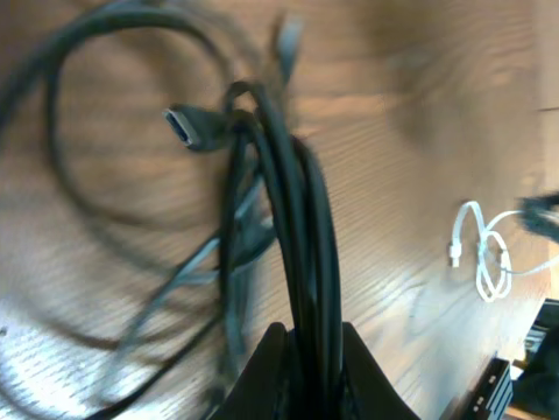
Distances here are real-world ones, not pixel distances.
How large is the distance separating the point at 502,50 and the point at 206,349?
59.5 cm

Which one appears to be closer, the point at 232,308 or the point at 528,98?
the point at 232,308

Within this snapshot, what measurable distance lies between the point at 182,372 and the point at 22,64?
0.157m

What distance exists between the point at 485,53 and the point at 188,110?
1.555ft

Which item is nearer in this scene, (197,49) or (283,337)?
(283,337)

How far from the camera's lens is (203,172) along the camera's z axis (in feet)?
0.681

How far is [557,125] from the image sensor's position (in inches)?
27.46

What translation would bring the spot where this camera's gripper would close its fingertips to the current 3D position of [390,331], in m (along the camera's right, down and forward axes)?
(0.096, 0.079, 0.247)

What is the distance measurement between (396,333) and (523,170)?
0.464 meters

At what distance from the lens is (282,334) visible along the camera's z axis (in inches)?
3.29

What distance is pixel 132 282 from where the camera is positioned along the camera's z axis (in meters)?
0.184

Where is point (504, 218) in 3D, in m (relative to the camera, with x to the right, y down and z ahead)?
(0.353, 0.014, 0.563)

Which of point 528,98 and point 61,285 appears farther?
point 528,98

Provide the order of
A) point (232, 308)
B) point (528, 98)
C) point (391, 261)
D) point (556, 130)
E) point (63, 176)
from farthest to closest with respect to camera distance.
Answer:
point (556, 130)
point (528, 98)
point (391, 261)
point (232, 308)
point (63, 176)

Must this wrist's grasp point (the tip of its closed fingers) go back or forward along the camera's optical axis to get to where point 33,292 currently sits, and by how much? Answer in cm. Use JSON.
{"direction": "forward", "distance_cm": 6.3}

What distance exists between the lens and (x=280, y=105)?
0.244 metres

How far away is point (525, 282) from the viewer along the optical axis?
656mm

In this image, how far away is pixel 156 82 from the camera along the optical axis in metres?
0.189

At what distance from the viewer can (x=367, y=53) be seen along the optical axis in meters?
0.308

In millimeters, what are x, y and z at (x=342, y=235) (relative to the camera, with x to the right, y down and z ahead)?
(49, 19, 290)

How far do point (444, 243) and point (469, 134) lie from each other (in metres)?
0.151

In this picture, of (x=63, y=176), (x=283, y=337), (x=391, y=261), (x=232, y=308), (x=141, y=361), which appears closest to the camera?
(x=283, y=337)

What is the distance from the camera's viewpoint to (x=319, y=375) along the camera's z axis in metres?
0.076

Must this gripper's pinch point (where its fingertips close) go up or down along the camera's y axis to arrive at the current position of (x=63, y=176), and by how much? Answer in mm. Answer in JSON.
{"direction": "up", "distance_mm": 48}

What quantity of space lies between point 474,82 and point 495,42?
4.41 inches

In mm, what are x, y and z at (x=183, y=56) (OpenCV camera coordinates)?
(-49, -79, 198)

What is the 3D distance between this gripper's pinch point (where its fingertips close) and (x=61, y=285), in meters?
0.120
